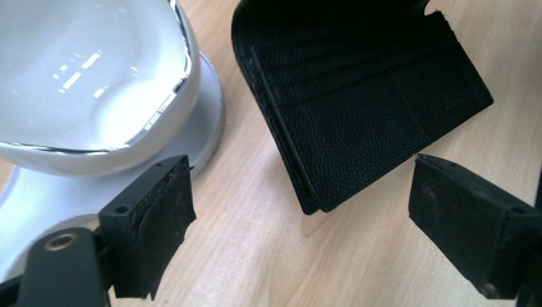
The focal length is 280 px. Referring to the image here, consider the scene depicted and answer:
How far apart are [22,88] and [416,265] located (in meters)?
0.279

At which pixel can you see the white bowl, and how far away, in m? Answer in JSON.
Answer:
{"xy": [82, 70], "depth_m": 0.212}

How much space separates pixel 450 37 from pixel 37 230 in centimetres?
34.1

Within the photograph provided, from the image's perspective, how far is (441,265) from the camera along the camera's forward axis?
0.178 m

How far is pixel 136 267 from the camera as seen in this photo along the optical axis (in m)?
0.066

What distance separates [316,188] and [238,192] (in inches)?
3.37

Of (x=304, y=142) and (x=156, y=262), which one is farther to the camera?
(x=304, y=142)

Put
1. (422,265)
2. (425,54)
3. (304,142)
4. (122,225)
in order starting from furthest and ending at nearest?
1. (425,54)
2. (422,265)
3. (304,142)
4. (122,225)

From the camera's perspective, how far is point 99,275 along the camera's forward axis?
53 mm

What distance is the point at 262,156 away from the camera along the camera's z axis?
0.710 feet

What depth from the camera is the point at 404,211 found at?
0.193 metres

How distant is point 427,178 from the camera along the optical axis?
0.090m

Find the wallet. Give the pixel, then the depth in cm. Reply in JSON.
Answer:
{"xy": [364, 95], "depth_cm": 16.5}

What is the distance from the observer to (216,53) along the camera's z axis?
0.261m

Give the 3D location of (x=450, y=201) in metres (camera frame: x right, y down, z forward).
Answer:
(0.053, 0.014, 0.080)

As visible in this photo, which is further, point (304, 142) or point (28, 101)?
point (28, 101)

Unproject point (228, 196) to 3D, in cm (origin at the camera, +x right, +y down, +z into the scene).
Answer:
(-3.1, 3.2, 20.5)

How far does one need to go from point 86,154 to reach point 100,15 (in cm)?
11.4

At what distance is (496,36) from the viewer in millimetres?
250
